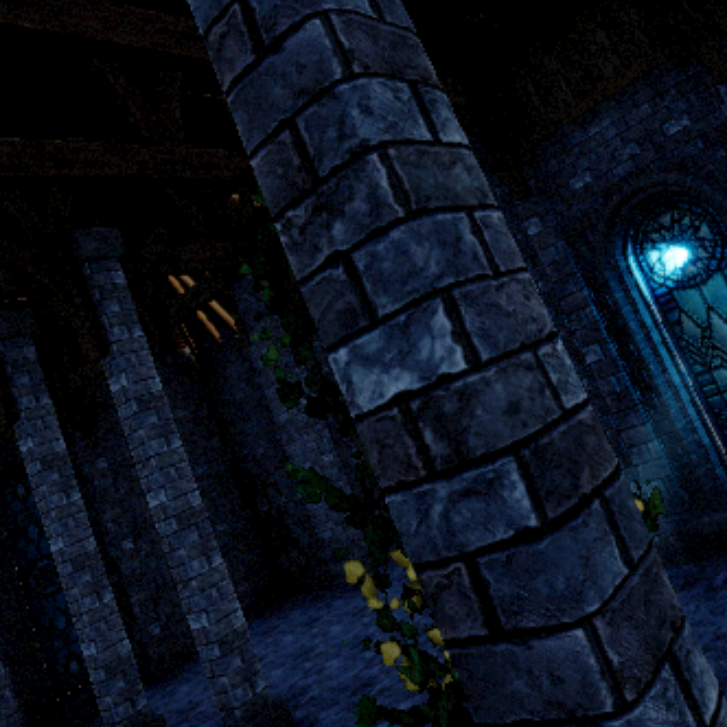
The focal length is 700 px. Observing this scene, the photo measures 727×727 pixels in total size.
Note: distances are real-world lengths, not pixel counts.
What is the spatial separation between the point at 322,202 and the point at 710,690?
5.11ft

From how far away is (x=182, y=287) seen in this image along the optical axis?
18761mm

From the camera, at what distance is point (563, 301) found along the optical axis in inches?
373

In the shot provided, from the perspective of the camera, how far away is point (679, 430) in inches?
340

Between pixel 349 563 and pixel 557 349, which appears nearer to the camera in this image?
pixel 557 349

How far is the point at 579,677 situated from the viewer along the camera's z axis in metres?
1.61

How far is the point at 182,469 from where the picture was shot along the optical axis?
33.0 feet

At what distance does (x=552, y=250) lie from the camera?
30.9 feet

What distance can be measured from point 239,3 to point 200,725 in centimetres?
1258

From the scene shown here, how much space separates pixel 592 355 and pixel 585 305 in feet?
2.28

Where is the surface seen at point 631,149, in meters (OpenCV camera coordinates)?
(3.47, -2.77, 8.45)

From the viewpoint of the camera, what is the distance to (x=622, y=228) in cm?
884

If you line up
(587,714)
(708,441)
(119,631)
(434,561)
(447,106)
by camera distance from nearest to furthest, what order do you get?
(587,714)
(434,561)
(447,106)
(708,441)
(119,631)

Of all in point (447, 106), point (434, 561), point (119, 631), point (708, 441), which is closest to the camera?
point (434, 561)

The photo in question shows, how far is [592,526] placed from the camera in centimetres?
167

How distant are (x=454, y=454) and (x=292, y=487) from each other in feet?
56.9

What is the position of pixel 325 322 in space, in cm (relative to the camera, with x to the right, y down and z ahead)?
(-10, -12, 188)

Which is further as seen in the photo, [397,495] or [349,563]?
[349,563]

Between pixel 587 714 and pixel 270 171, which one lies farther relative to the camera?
pixel 270 171

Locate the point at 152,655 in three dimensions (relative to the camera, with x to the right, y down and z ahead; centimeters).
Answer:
(-451, 622, 1711)

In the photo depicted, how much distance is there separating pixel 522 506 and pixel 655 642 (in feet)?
1.56

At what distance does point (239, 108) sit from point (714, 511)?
334 inches

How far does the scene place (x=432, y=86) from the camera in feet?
6.31
